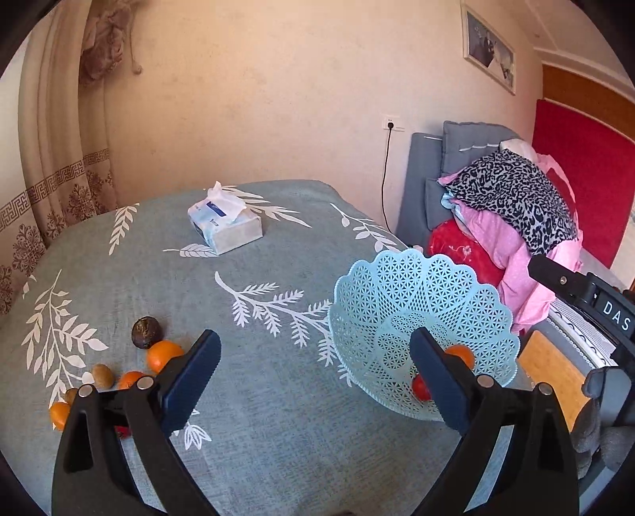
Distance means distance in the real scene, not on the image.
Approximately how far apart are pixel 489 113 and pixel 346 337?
2.46 meters

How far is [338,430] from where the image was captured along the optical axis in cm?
17.8

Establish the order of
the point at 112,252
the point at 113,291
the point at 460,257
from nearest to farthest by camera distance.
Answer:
the point at 113,291, the point at 112,252, the point at 460,257

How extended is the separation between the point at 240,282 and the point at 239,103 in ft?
3.19

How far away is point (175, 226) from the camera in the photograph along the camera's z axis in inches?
16.78

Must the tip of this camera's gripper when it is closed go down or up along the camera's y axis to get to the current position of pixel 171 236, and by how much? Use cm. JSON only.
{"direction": "up", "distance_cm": 8.2}

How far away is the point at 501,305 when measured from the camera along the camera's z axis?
22.6 cm

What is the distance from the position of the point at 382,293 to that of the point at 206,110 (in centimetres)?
107.0

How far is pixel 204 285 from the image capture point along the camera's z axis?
314 mm

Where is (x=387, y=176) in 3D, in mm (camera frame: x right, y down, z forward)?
(464, -547, 1449)

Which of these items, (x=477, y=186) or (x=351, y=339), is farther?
(x=477, y=186)

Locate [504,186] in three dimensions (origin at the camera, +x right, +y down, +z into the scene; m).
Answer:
(1.075, -0.429, 1.028)

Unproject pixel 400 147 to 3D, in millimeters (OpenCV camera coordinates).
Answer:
(545, -726, 1368)

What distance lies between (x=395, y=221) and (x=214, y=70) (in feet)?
4.83

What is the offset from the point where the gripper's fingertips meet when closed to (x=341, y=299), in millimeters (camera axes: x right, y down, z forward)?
(28, 4, 123)

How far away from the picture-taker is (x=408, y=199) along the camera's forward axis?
1533 millimetres

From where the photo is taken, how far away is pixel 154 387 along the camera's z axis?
6.0 cm

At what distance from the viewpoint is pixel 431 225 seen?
55.82 inches

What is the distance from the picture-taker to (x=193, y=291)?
0.30 metres

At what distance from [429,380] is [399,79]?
5.217ft

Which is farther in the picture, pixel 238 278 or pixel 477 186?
pixel 477 186

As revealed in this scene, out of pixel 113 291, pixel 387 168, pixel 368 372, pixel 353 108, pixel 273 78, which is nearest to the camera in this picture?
pixel 368 372

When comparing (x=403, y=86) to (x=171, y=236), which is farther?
(x=403, y=86)

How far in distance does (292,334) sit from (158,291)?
0.20 m

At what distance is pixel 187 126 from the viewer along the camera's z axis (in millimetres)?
859

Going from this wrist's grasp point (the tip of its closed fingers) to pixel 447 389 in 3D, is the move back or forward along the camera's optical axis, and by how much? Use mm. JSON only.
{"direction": "back", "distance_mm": 61}

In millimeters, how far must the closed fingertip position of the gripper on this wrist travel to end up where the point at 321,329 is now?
149
